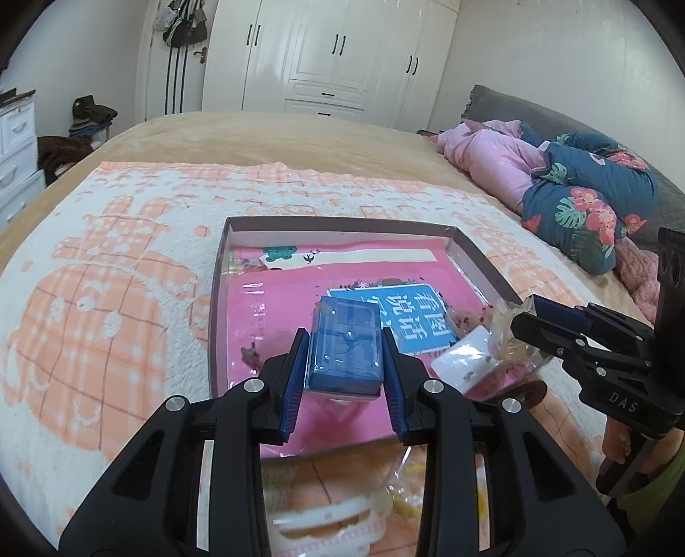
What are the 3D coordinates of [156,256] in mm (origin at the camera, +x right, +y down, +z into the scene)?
(-201, -18, 235)

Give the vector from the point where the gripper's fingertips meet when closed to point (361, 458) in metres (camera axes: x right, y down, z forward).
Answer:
(0.013, 0.086, 0.011)

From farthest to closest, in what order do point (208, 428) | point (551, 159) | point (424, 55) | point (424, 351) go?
point (424, 55) > point (551, 159) > point (424, 351) > point (208, 428)

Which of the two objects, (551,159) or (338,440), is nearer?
(338,440)

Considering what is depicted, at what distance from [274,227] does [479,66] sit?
274.2 cm

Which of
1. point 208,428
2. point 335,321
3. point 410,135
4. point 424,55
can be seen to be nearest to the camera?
point 208,428

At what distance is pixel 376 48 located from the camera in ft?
6.149

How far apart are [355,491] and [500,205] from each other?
0.857 m

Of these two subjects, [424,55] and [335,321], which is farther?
[424,55]

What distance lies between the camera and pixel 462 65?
1.865 m

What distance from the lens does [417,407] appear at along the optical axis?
0.072 meters

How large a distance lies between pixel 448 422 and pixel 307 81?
2.694 metres

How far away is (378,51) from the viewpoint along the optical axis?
189.4 centimetres

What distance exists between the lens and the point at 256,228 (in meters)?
0.271

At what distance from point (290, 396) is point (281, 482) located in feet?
0.315

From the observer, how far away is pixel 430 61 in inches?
79.88

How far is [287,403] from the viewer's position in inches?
2.93

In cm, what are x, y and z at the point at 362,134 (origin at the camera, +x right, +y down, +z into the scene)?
(9.5, -63.9, 110.1)

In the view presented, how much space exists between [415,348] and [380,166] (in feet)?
1.925

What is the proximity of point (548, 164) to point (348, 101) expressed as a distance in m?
2.216

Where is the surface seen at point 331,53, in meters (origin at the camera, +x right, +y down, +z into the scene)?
(-0.097, -2.054, 1.842)

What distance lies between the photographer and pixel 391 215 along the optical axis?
0.407 metres

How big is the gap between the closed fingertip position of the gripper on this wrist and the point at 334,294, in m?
0.124

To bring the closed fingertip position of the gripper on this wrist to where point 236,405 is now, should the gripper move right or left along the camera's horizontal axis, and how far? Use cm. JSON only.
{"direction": "left", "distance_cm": 3.1}

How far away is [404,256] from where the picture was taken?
0.329m

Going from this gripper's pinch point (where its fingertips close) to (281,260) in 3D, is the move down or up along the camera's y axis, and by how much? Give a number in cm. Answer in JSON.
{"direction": "up", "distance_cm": 4.8}

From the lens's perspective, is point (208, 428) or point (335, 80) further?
point (335, 80)
